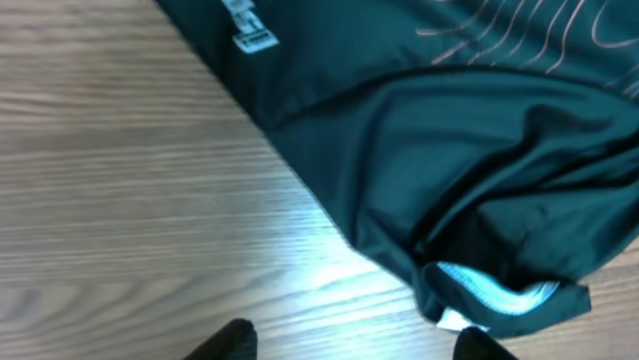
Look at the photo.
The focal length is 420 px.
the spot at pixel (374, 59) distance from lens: 19 cm
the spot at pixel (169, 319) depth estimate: 26 cm
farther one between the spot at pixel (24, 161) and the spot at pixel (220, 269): The spot at pixel (220, 269)
